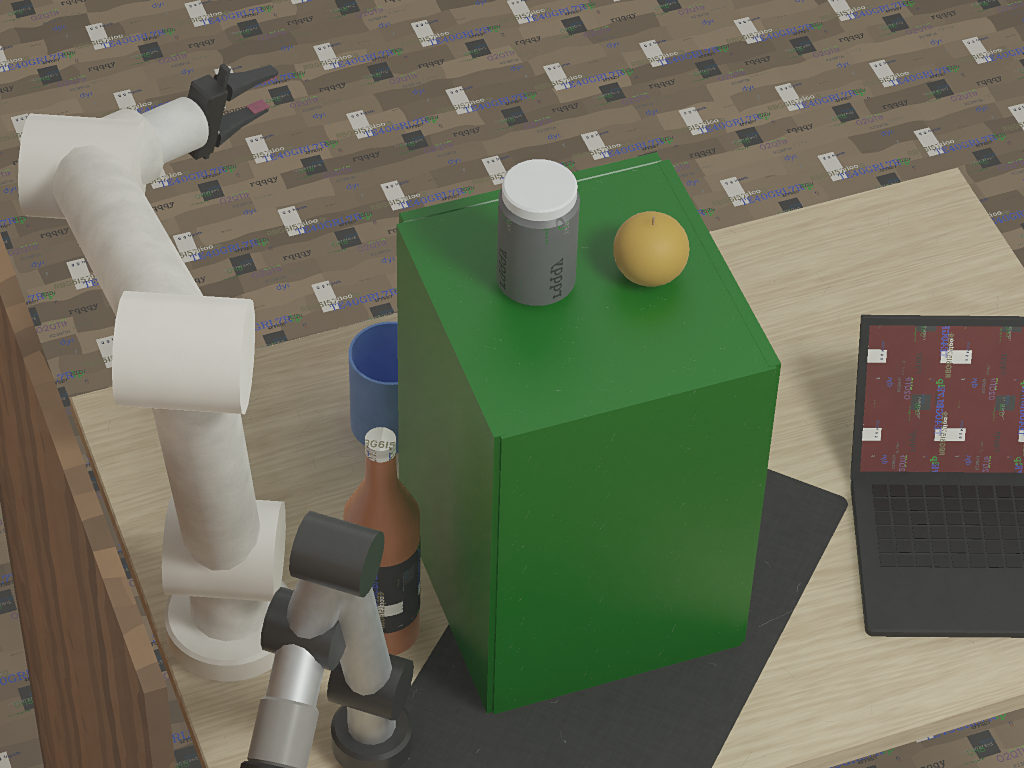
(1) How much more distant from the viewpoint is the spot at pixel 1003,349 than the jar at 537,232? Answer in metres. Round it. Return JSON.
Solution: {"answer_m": 0.4}
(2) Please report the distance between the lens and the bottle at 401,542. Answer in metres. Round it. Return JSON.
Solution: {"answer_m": 3.0}
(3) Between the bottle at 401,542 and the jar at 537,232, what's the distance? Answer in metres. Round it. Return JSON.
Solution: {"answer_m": 0.4}
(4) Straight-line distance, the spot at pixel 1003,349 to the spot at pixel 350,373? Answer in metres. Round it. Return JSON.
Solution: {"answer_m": 0.7}
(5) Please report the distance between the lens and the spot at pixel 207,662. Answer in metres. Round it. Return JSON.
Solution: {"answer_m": 3.1}
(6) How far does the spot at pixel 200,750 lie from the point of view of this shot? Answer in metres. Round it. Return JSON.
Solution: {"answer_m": 3.1}
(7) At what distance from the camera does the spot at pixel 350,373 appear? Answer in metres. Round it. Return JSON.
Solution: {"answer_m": 3.3}
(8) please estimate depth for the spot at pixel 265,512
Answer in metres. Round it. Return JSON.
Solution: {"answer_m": 3.0}
